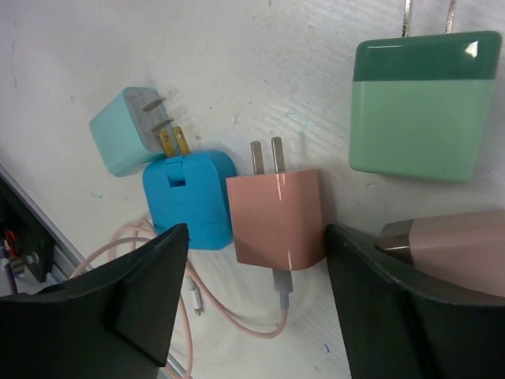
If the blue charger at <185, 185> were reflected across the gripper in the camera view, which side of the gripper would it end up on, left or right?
right
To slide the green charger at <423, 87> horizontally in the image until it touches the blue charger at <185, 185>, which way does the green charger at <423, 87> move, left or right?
left
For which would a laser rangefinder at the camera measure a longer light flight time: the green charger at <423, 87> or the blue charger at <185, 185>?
the blue charger
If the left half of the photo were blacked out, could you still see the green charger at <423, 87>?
yes
